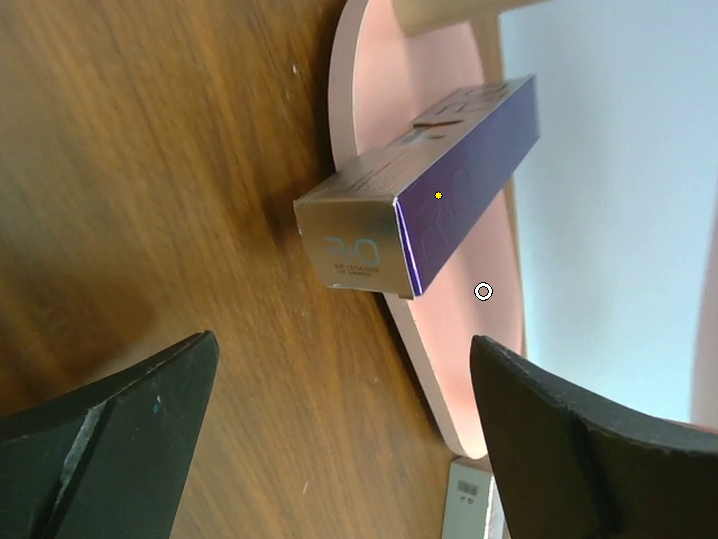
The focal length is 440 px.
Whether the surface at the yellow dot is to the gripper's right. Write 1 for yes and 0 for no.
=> 1
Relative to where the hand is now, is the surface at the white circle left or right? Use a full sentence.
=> Measured against the claw, the surface at the white circle lies right.
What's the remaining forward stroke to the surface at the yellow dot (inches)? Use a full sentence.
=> The along-axis distance from the fingertips to the surface at the yellow dot works out to 2.2 in.
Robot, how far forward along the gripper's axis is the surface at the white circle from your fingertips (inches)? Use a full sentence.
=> In the gripper's forward direction, the gap from the tips to the surface at the white circle measures 5.5 in.
